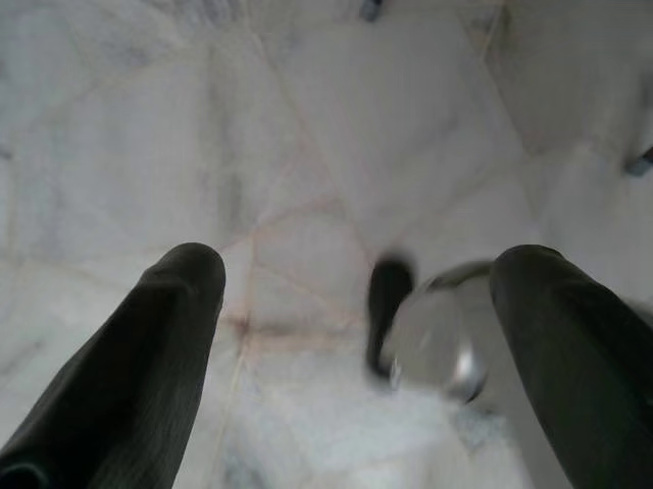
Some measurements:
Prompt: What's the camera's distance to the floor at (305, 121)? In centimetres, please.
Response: 61.3 cm

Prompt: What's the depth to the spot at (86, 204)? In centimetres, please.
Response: 62.6 cm

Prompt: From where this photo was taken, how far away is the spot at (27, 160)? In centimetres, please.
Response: 62.6 cm

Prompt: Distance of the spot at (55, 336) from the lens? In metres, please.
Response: 0.631 m

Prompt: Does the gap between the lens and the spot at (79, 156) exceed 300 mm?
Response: yep

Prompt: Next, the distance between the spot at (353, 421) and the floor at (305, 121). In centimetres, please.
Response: 44.8 cm

